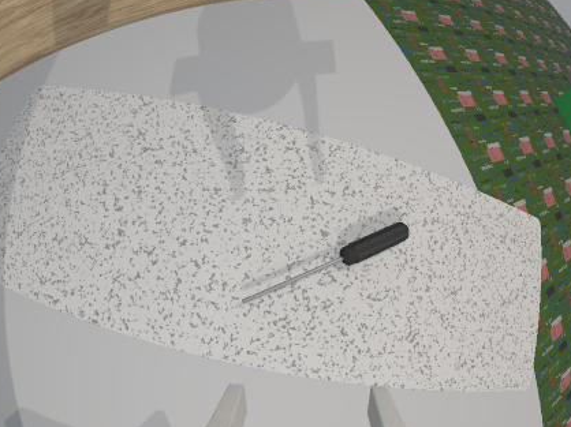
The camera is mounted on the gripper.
Prompt: How far would I have to move to get from the screwdriver located at <354, 253> to the spot at pixel <504, 188> in a straight line (inches)?
Response: It comes to 57.0 inches.

Prompt: What's the distance from my viewpoint to the screwdriver located at <354, 253> (inches)?
Response: Around 9.3 inches.

Prompt: Estimate how far from the lens the spot at pixel <221, 165> is. (in inches)
Response: 10.3 inches from the camera.

Prompt: So is the spot at pixel <316, 57> further from the camera than 8 inches, would you say?
Response: yep

Prompt: Estimate the distance from the camera to the spot at pixel <126, 96>. (in inches)
Response: 10.6 inches from the camera.

Prompt: the spot at pixel <21, 392> further from lens than the spot at pixel <504, 188>
Response: nope

Prompt: How far is the spot at pixel <299, 348> from where the picture was taken (inches)?
Response: Roughly 8.9 inches from the viewpoint.

